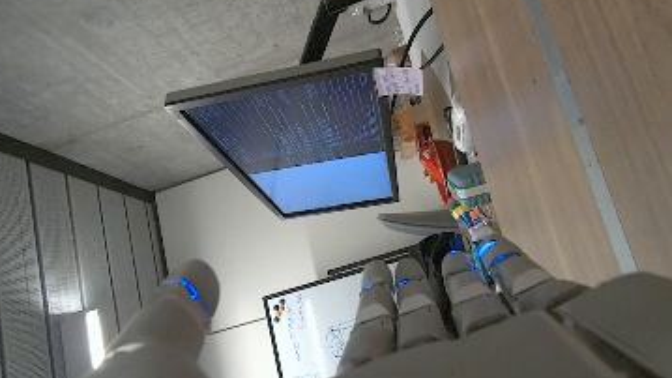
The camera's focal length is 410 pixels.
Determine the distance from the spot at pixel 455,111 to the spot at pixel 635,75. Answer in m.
0.462 m.
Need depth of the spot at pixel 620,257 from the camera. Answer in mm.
245 mm.
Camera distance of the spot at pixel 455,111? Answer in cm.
65.4 cm.
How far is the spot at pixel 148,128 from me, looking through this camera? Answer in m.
1.916 m.
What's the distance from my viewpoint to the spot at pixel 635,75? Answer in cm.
19.9 cm.
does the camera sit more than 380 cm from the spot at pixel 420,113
No.
